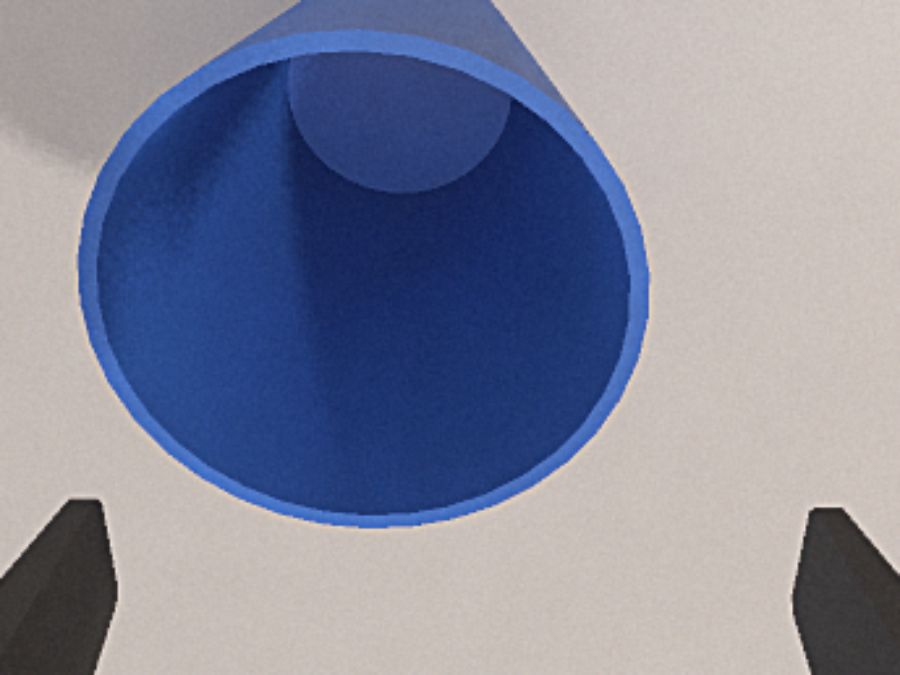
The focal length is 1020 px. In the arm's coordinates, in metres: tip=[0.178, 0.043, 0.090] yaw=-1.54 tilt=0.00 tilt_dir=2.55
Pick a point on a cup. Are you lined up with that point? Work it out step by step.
Cup: at (367, 260)
Going straight down, the gripper lands at: (456, 129)
Error right in the image ≈ -0.021 m
Error up in the image ≈ -0.021 m
Image right, in the arm's axes = (cos(yaw), sin(yaw)) = (cos(-1.54), sin(-1.54)) = (0.031, -1.000)
Image up, in the arm's axes = (-sin(yaw), cos(yaw)) = (1.000, 0.031)
Move = error right × image right + error up × image up = -0.021 × (0.031, -1.000) + (-0.021) × (1.000, 0.031) = (-0.022, 0.020) m
Target = tip + move = (0.178, 0.043) + (-0.022, 0.020) = (0.156, 0.063) m
Length of the move = √((-0.022)² + 0.020²) = 0.030 m
Lined up (within 0.02 m)? 0.030 ≥ 0.02, so no
